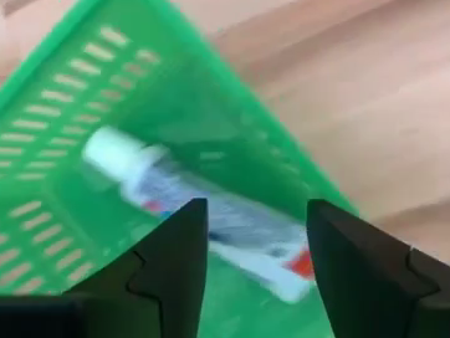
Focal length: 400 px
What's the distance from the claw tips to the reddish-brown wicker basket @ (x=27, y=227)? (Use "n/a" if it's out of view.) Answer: n/a
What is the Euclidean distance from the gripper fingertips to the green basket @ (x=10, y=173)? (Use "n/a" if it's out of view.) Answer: Measured at the fingertips, my distance to the green basket @ (x=10, y=173) is 107 mm.
